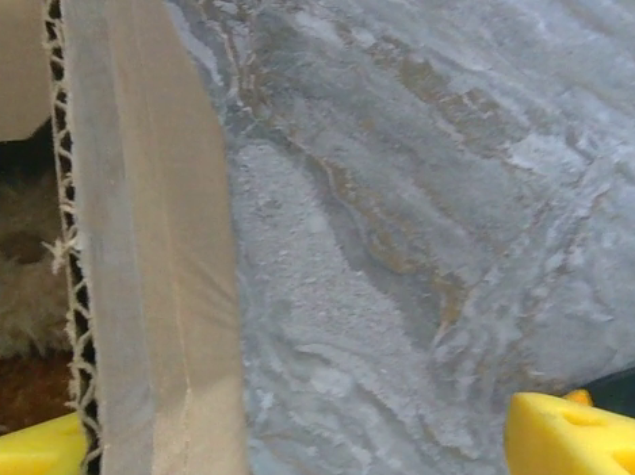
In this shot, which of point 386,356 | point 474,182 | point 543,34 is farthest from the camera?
point 543,34

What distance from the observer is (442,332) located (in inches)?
12.46

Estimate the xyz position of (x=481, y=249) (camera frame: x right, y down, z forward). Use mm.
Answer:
(103, 8, 331)

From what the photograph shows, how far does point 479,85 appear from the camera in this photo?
0.358 m

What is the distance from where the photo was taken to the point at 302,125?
335 millimetres

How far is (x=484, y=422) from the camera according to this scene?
307mm

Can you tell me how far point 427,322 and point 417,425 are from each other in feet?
0.192

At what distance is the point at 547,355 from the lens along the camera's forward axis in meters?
0.321

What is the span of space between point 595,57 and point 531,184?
118 millimetres

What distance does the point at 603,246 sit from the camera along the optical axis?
1.122 ft

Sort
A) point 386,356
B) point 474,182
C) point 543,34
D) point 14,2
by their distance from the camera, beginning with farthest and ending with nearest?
point 543,34
point 474,182
point 386,356
point 14,2

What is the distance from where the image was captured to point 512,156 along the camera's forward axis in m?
0.349

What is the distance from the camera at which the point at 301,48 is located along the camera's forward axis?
348mm

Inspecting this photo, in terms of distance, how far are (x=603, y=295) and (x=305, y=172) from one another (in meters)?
0.206

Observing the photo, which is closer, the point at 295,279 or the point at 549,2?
the point at 295,279

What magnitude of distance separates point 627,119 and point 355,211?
213 mm

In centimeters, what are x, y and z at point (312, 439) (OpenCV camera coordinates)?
(-0.3, 11.1, 29.4)

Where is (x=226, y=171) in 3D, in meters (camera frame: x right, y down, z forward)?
(-0.054, -0.040, 0.318)

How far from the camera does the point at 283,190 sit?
0.324 m

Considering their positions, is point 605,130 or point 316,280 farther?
point 605,130

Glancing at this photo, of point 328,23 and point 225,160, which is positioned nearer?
point 225,160

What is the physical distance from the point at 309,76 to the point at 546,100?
0.166m

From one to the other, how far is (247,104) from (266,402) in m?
0.180
